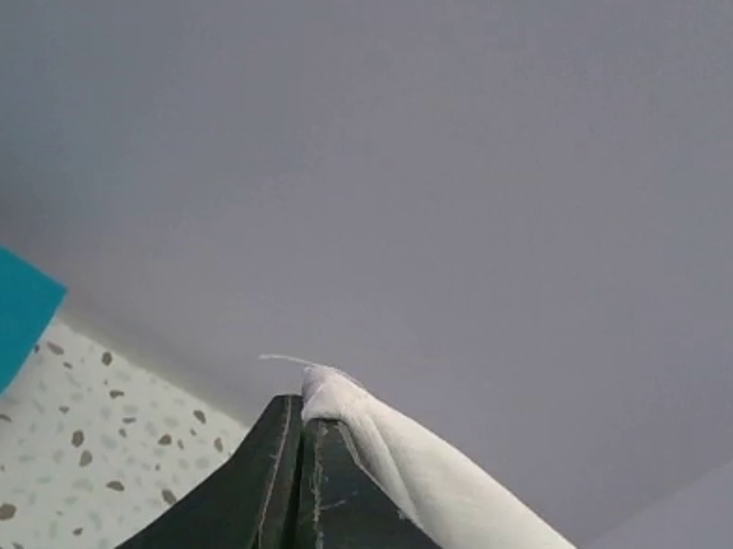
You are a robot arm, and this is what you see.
> How far is the spot at column 435, row 242 from me, looking through this camera? In centimeters, please. Roughly is fine.
80 centimetres
> Which sits closer to the camera, the spot at column 542, row 15 or the spot at column 662, row 227, in this frame?
The spot at column 542, row 15
> how far between the spot at column 197, row 386 and the spot at column 25, row 167
In centimeters, please. Roughly is fine.
32 centimetres
> How far is the spot at column 197, row 386 from where the picture was taken? In centimeters, please. Roughly is fine.
88 centimetres
> For this image, is the spot at column 25, row 167 less than 130 centimetres away from the camera?
Yes
> depth from camera for the spot at column 388, row 225
In centimeters, please. Roughly is fine.
78 centimetres
> Say whether the spot at column 533, row 38 is located less than 30 centimetres from the camera that shot this.
No
